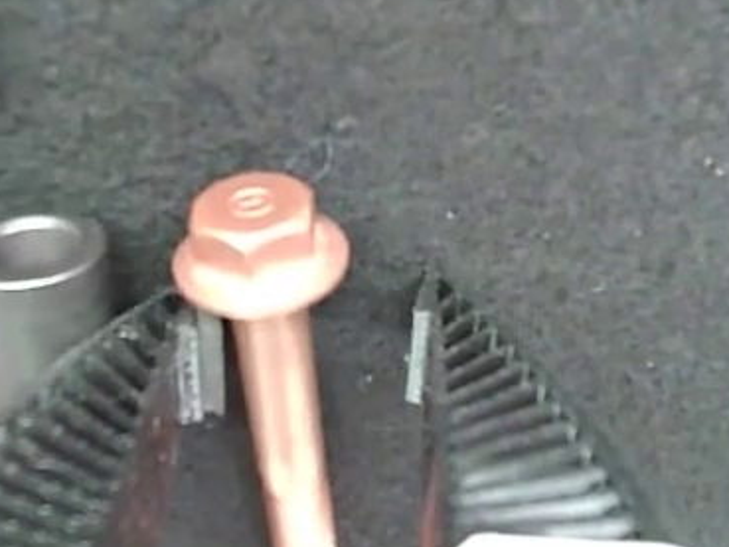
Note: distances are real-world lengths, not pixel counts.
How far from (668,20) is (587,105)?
1.6 centimetres

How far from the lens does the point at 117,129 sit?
13.0 cm

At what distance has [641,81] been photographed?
0.436ft

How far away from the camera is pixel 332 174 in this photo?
0.137 meters

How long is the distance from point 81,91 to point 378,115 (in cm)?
4.4

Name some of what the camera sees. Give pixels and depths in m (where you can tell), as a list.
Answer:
- bolt [259, 255]
- tabletop [664, 20]: 0.128 m

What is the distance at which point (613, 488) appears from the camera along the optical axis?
9.2cm

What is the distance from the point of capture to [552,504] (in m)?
0.089

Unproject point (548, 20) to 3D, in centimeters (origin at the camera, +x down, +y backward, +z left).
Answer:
(-3.6, -12.7, -2.6)

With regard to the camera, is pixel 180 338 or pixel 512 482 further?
pixel 180 338

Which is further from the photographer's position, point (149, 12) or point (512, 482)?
point (149, 12)

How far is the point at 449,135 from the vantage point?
0.135m

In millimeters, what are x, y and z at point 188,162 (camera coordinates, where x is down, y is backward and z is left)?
(-17, -134, 27)

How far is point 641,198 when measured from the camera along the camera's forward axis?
5.65 inches

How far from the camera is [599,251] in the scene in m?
0.148

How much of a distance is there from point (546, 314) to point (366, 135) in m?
0.045

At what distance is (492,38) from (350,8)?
0.069 feet

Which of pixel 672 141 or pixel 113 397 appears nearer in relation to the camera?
pixel 113 397
